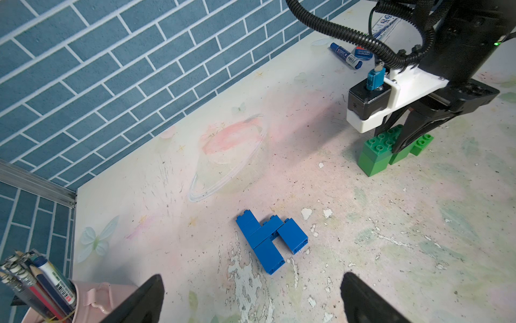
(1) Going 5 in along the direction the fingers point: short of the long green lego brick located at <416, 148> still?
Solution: Yes.
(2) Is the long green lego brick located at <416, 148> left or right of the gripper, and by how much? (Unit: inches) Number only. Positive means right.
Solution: 11.0
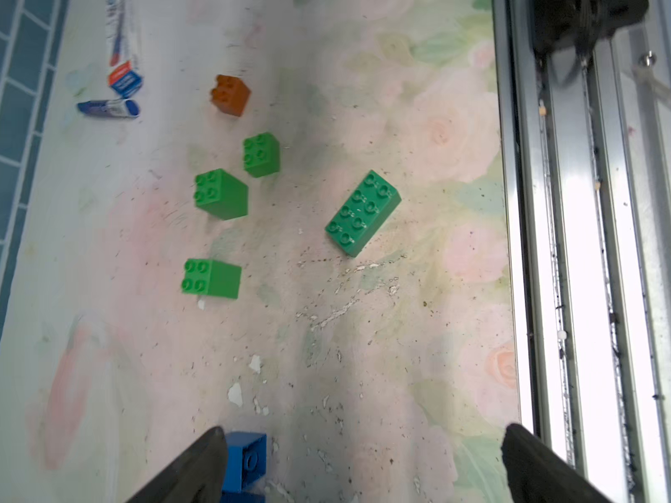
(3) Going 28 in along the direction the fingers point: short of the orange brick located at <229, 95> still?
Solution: No.
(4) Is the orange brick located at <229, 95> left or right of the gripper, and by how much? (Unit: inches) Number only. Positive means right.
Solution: -5.7
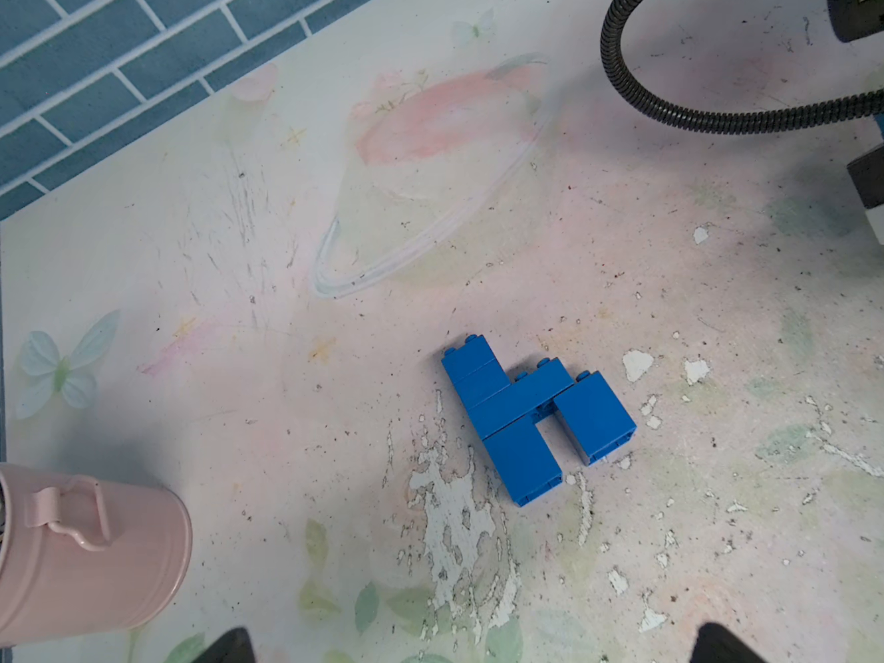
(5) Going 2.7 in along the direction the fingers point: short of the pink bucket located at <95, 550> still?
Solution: Yes.
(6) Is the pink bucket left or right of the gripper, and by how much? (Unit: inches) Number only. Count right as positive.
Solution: -8.1
